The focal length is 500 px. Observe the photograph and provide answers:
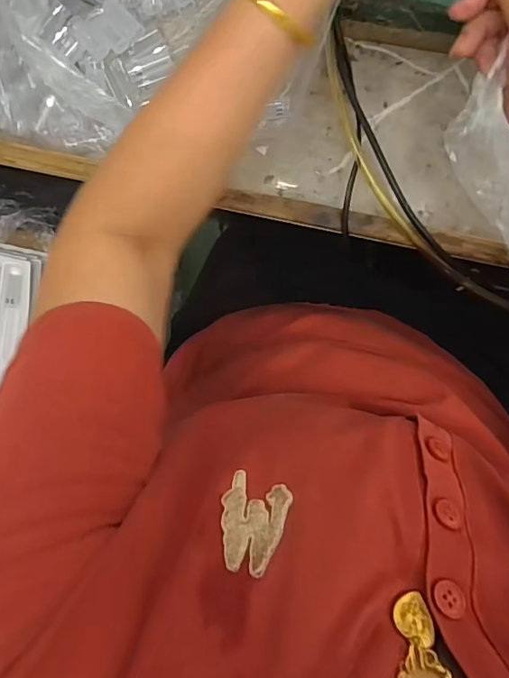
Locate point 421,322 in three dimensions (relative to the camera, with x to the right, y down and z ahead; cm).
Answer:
(18.7, -3.6, 61.2)

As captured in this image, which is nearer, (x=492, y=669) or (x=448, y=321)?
(x=492, y=669)

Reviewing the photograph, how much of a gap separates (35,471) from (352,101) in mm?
355

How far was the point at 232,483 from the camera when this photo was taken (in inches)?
9.98

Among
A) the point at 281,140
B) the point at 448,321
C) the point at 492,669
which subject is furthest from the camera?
the point at 448,321

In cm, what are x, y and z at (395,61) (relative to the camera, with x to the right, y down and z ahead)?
(12.2, -24.7, 40.1)

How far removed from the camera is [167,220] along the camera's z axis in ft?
0.954

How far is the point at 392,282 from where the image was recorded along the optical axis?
62.0 centimetres

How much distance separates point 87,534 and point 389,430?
0.542 feet

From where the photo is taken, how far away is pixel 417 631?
24.9 centimetres

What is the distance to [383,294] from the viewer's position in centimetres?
62.8

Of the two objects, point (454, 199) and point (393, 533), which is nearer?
point (393, 533)

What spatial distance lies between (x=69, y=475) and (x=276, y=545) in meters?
0.089

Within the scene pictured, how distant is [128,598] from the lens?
195mm

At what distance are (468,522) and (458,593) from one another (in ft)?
0.099

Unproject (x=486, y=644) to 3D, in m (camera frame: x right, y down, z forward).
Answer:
(0.087, 0.109, 0.244)

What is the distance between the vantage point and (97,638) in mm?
183

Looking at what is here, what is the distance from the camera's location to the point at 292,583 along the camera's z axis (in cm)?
22.3

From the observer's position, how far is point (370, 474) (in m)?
0.267

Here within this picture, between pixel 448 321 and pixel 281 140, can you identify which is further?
pixel 448 321

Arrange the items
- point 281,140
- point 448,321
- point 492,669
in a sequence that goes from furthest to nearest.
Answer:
1. point 448,321
2. point 281,140
3. point 492,669

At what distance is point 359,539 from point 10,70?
1.432 feet
